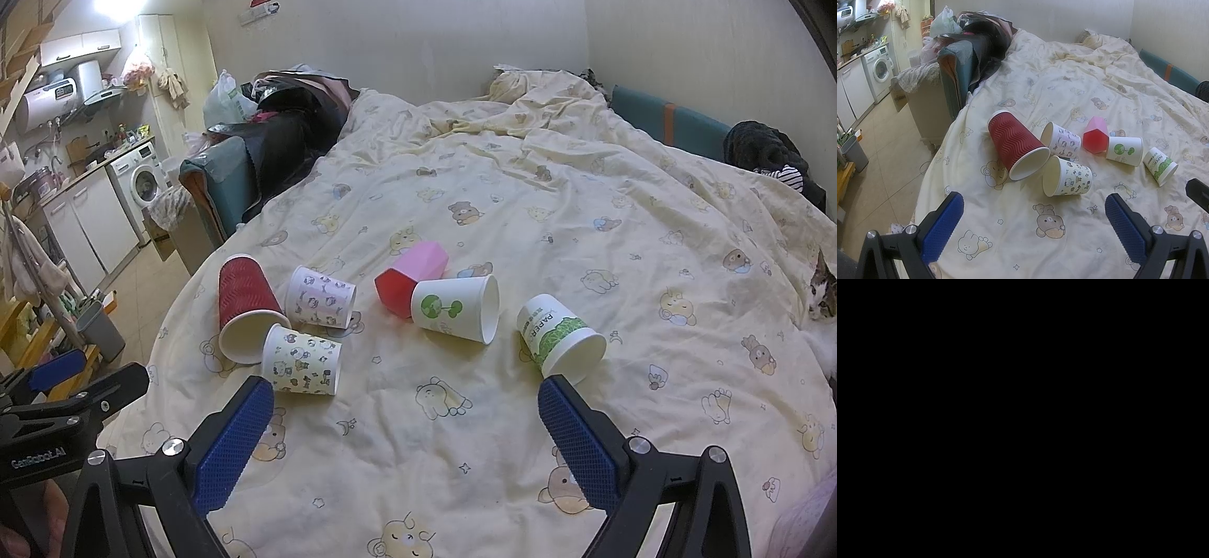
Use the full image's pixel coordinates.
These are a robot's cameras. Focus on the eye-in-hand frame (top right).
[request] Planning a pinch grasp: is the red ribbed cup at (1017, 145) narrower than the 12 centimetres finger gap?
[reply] Yes
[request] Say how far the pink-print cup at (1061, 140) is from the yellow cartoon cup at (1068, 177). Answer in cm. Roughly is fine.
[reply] 9 centimetres
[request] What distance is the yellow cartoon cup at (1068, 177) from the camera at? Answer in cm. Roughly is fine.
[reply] 26 centimetres
